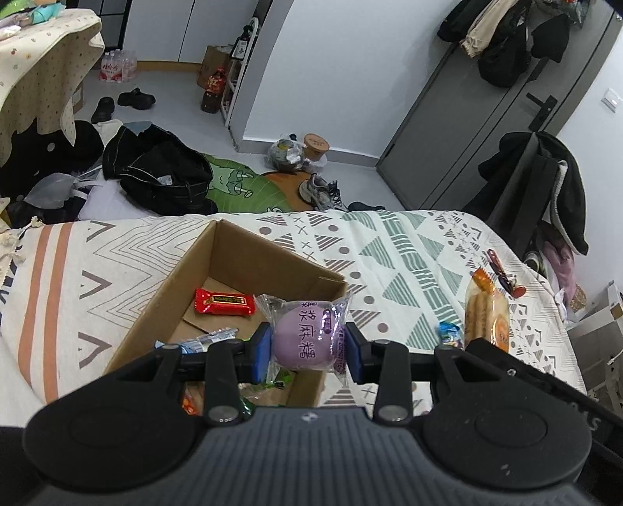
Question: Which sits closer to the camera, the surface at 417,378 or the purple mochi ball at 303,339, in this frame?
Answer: the surface at 417,378

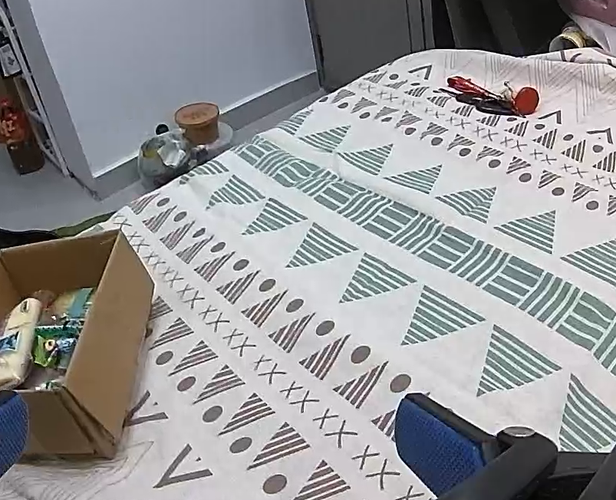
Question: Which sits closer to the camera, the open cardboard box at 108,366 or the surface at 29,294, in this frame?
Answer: the open cardboard box at 108,366

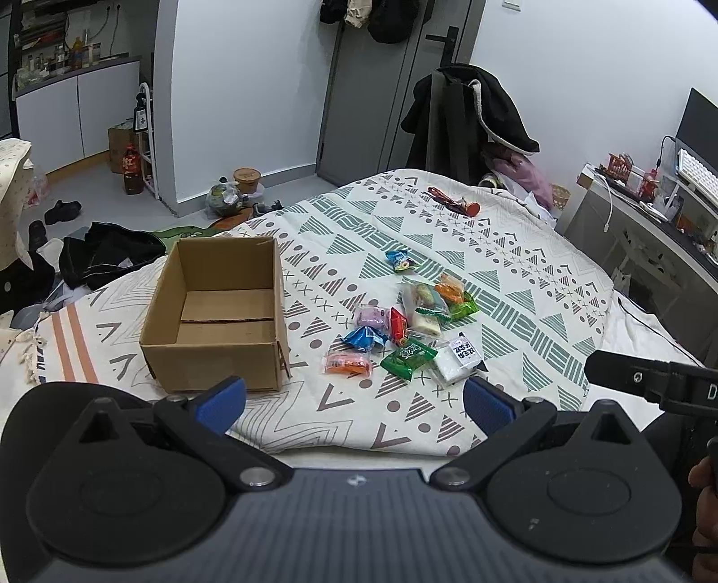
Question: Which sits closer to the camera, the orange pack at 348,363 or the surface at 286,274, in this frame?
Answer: the orange pack at 348,363

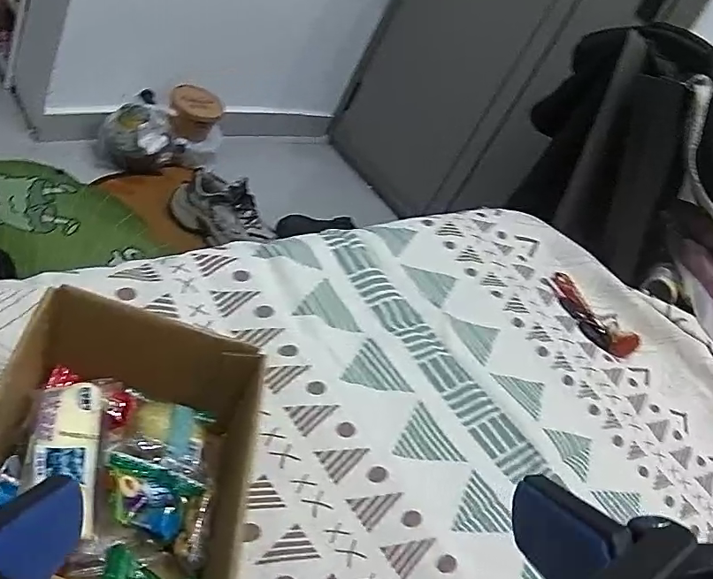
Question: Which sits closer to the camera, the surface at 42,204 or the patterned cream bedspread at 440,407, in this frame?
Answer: the patterned cream bedspread at 440,407

